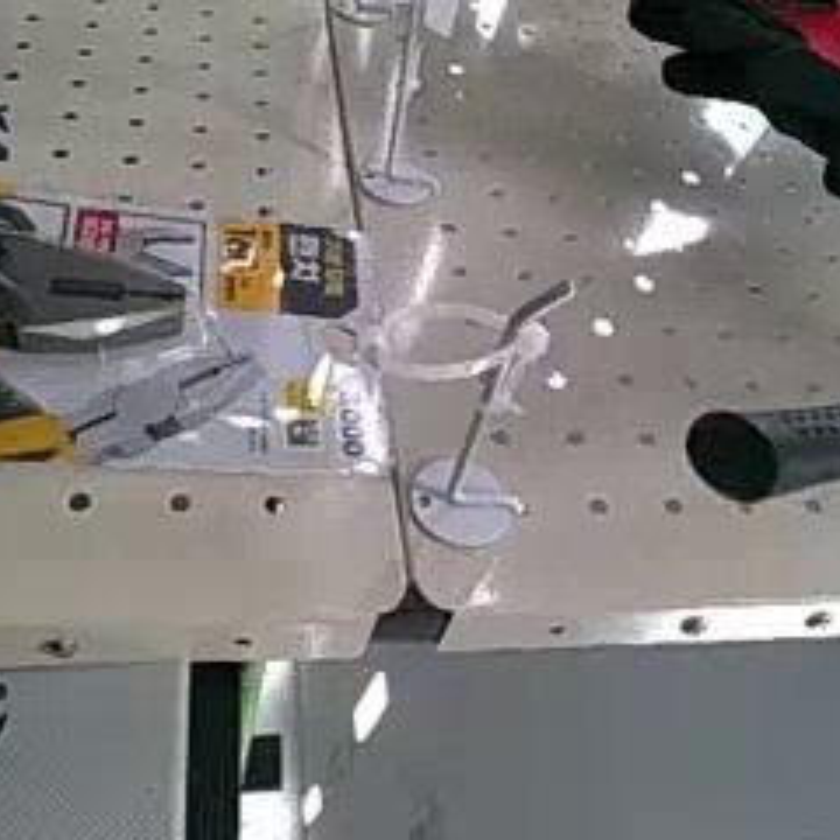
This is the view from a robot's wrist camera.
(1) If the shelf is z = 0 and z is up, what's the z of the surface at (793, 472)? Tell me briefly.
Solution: Its height is 0.095 m.
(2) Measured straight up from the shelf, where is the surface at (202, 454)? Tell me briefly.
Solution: It's 0.074 m up.
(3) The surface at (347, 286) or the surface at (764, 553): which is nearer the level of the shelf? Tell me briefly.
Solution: The surface at (764, 553) is lower.
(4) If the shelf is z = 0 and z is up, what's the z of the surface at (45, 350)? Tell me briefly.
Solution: Its height is 0.083 m.
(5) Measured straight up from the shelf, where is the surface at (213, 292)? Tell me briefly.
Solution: It's 0.081 m up.
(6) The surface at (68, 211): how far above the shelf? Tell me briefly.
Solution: It's 0.086 m up.
